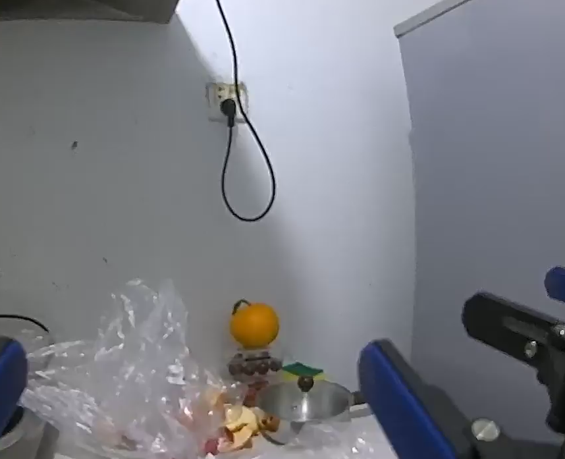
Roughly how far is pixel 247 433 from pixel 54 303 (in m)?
0.453

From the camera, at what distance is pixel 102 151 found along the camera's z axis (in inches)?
29.33

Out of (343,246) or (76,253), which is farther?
(343,246)

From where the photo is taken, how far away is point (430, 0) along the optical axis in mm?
1234

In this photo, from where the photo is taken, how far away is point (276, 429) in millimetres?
604

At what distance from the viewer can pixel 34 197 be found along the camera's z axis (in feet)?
2.235

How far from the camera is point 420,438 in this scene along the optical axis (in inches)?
3.38

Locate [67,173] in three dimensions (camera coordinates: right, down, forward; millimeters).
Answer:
(-422, -114, 713)

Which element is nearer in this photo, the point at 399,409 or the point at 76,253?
the point at 399,409

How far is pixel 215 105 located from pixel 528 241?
0.692 m

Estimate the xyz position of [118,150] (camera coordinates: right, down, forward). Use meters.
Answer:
(-0.328, -0.164, 0.761)

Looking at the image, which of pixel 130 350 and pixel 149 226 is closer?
pixel 130 350

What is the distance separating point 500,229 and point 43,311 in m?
0.887

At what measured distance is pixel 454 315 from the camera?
0.760 meters

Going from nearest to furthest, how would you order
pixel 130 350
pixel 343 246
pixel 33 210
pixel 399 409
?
pixel 399 409 < pixel 130 350 < pixel 33 210 < pixel 343 246

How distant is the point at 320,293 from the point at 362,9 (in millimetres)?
826

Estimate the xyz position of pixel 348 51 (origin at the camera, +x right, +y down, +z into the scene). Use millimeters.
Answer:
(201, -485, 1034)

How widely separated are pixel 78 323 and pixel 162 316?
11.66 inches

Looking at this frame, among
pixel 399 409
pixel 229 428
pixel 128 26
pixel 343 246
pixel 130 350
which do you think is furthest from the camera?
pixel 343 246

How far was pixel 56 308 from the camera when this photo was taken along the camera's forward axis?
70.0cm

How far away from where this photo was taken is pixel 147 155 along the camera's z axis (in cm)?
78.8

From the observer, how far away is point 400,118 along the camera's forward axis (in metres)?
1.109

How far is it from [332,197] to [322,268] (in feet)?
0.571
